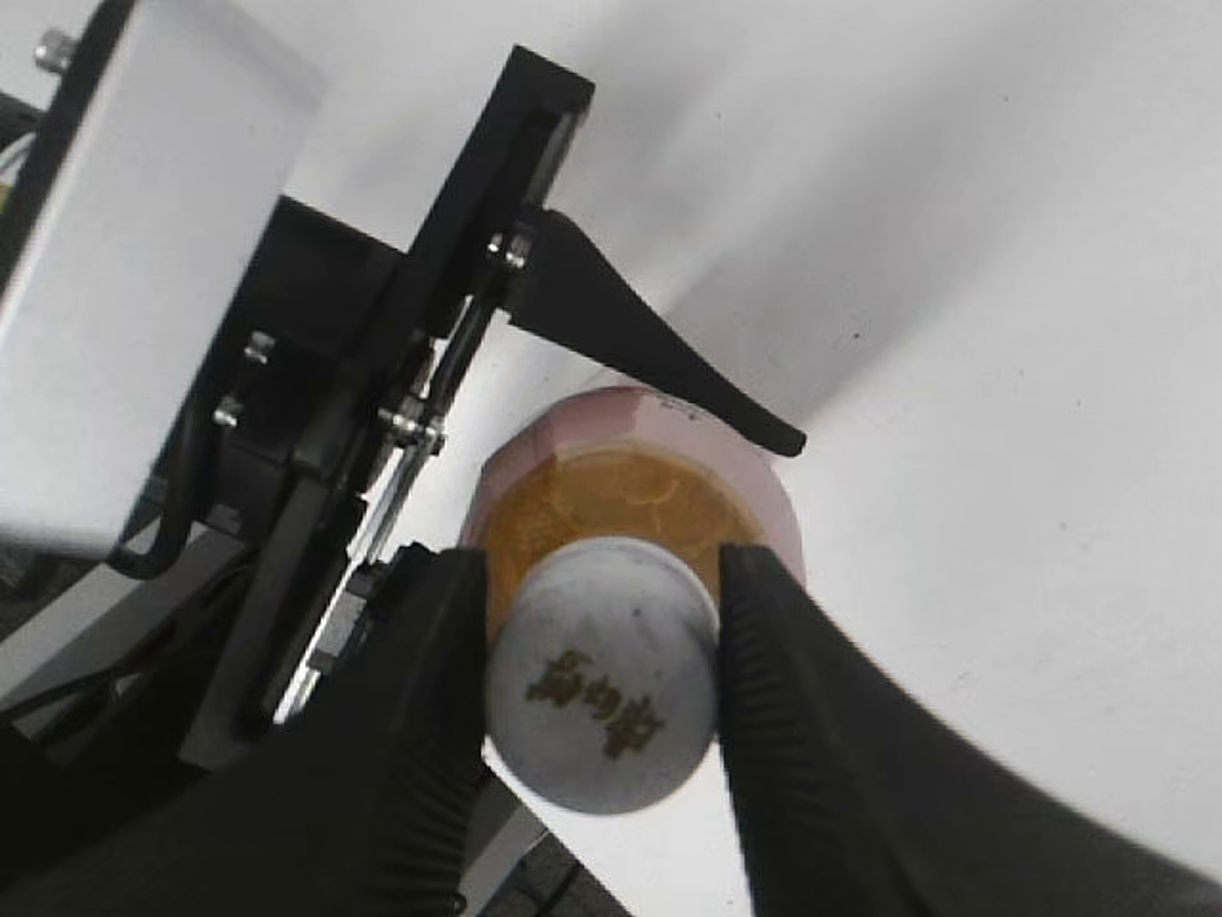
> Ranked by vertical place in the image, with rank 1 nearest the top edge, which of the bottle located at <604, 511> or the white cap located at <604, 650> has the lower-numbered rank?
The bottle
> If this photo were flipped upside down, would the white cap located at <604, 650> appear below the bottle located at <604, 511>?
No
